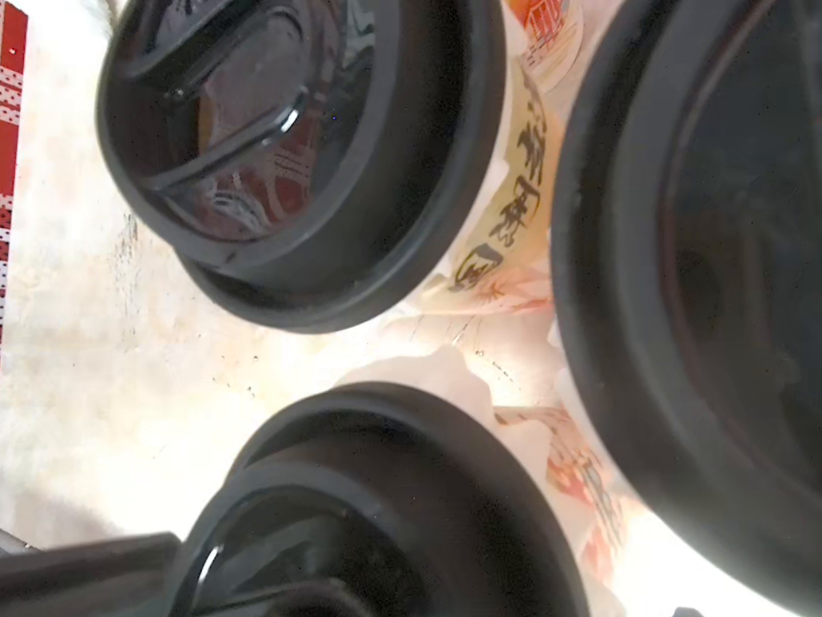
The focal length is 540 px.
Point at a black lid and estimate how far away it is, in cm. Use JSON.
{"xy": [302, 93], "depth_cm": 9.3}
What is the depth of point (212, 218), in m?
0.10
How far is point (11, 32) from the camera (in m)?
0.53
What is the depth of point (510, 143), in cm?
11.2
